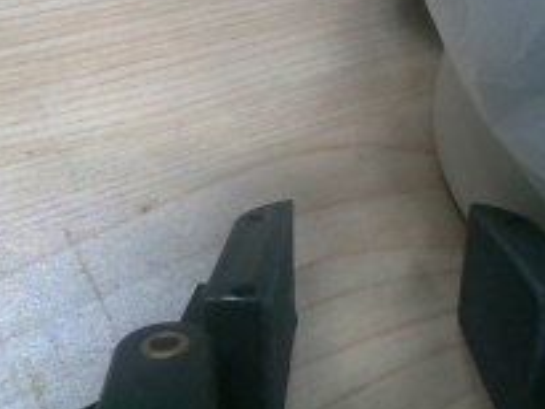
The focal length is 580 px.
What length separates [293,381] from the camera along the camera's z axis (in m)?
0.11

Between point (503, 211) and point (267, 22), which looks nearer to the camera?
point (503, 211)

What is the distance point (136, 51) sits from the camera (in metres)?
0.14

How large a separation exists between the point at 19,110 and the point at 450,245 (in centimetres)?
9.6

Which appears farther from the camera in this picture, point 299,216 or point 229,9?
point 229,9

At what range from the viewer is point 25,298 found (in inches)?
4.25

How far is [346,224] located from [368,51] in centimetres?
5.1

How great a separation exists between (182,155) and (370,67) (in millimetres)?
54

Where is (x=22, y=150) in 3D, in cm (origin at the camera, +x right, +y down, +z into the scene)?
(-5.0, -1.1, 12.3)

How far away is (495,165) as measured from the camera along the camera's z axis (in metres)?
0.10

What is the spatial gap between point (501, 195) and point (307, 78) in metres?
0.06

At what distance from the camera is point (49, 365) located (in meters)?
0.10

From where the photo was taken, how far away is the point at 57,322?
0.11m

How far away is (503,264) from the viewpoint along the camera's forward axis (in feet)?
0.27

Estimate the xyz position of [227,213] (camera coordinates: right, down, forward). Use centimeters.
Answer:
(-0.9, 0.2, 12.1)

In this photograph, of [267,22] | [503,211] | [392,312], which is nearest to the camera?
[503,211]

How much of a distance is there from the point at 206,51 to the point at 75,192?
47mm

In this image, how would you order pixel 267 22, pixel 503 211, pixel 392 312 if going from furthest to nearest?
pixel 267 22
pixel 392 312
pixel 503 211

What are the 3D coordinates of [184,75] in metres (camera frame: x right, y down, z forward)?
(-0.020, -0.030, 0.137)

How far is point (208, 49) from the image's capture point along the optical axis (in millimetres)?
142

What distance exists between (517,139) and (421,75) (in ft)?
0.22

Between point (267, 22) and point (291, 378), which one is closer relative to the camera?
point (291, 378)

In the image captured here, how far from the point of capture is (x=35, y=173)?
0.397ft
